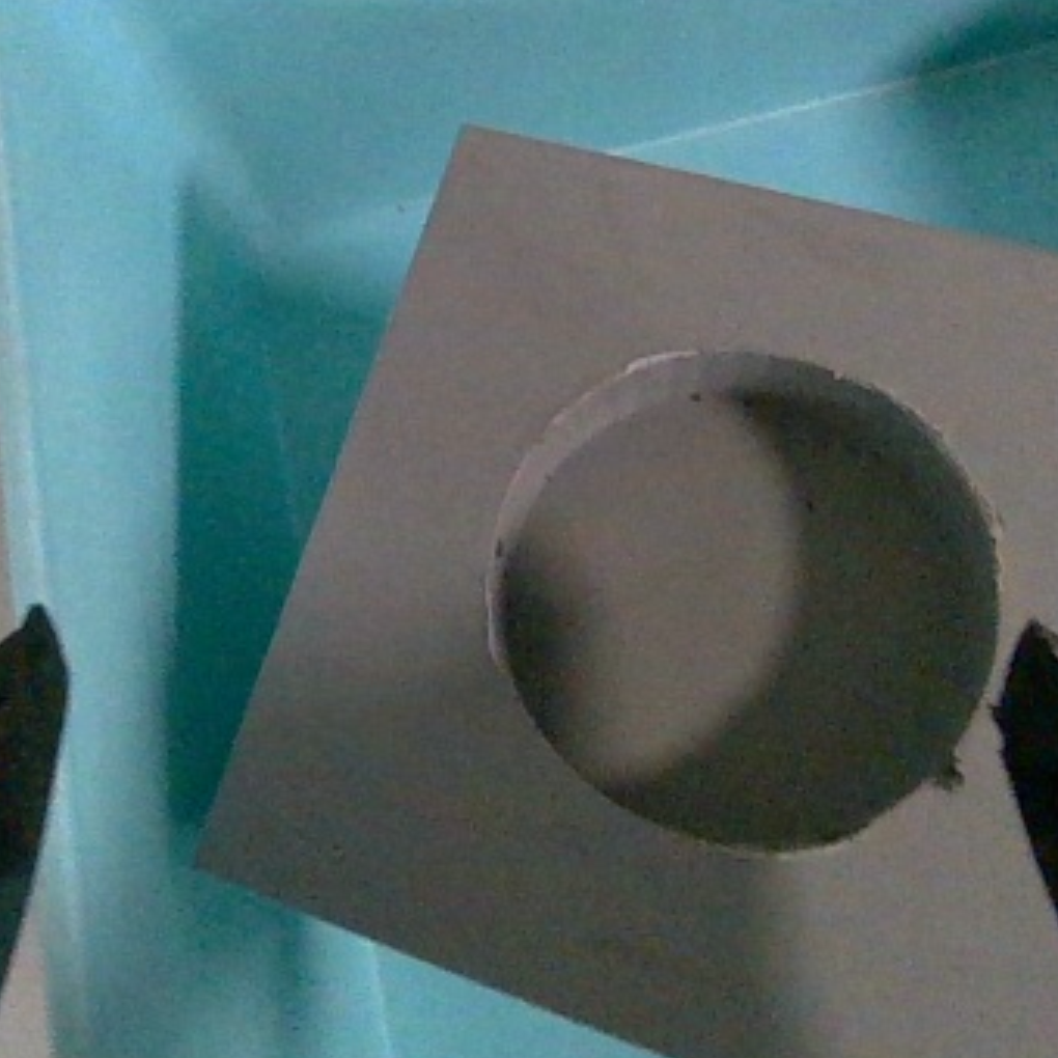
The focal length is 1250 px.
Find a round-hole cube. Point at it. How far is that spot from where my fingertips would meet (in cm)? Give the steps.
Where the fingertips would meet: at (503, 637), depth: about 10.2 cm
Round-hole cube: at (739, 642), depth: about 12.8 cm
Ahead = object depth - fingertip depth = 12.8 - 10.2 = 2.6 cm
Right of the fingertips: about 2.7 cm
Down from the fingertips: about 0.6 cm
Distance = sqrt(ahead^2 + right^2 + down^2) = sqrt(2.6^2 + 2.7^2 + 0.6^2) = 3.8 cm
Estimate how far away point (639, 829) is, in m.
0.120
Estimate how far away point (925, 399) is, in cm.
12.8
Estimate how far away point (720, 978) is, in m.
0.114
